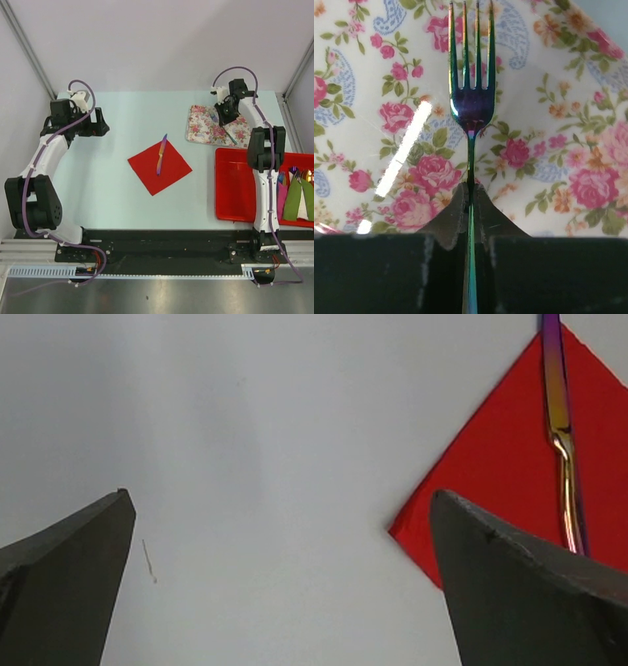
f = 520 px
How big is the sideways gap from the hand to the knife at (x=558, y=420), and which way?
right by 19.2 cm

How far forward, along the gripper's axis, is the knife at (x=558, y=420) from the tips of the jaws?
~15.5 cm

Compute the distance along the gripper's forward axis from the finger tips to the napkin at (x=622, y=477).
~13.1 cm

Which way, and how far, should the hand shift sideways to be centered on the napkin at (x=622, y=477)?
right by 24.4 cm

